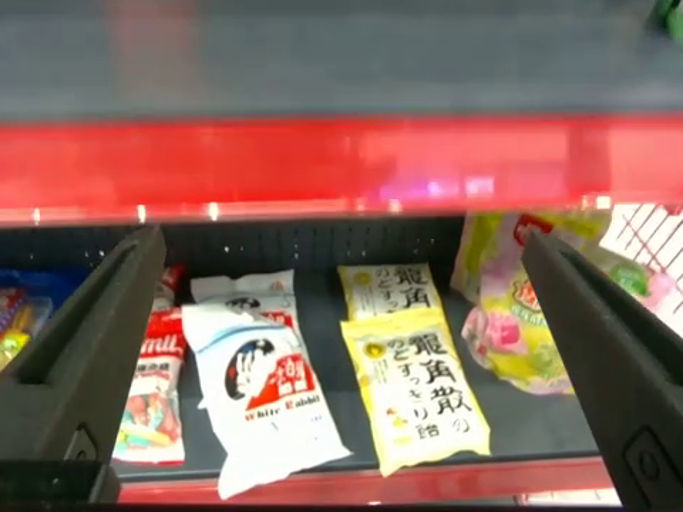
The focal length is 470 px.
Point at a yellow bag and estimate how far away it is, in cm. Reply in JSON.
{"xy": [429, 424], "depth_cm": 47.9}
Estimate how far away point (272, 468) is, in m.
0.439
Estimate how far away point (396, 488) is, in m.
0.467
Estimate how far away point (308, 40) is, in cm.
24.2
